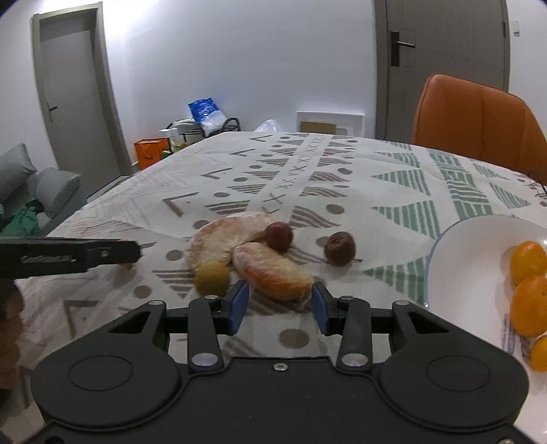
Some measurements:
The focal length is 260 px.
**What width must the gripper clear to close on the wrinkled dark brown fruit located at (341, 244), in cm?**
2.4 centimetres

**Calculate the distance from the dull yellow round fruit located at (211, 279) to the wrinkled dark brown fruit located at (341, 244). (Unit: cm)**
9.6 centimetres

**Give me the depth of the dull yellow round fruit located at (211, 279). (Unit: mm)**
167 millimetres

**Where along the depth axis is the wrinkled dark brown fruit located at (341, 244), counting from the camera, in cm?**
18.5 centimetres

